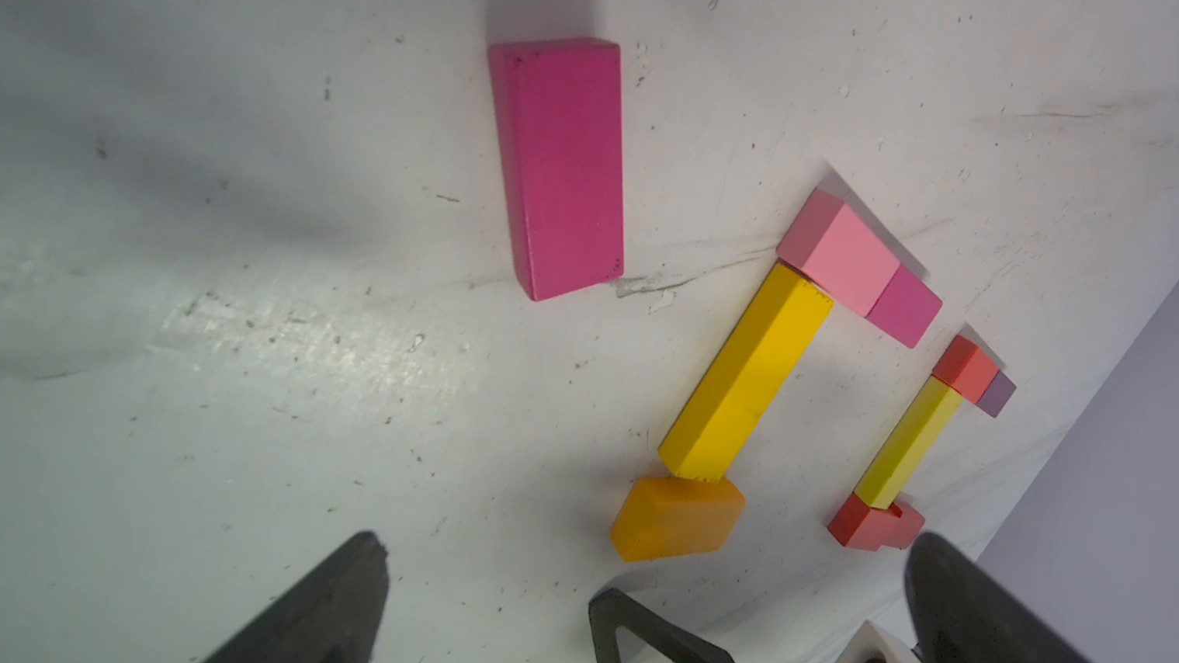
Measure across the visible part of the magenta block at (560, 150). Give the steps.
True span ≈ 6.1 cm
Edges: (553, 40), (571, 291)
Apparent span = sqrt((571 - 553)^2 + (291 - 40)^2) = 252 px
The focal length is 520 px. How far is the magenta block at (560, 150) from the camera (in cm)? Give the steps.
Distance from the camera = focal length * true span / apparent span = 520 * 6.1 / 252 = 12.6 cm
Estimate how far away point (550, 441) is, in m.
0.186
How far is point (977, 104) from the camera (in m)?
0.241
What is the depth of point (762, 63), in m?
0.167
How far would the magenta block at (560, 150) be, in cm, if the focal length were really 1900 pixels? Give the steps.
Distance from the camera = focal length * true span / apparent span = 1900 * 6.1 / 252 = 46.0 cm
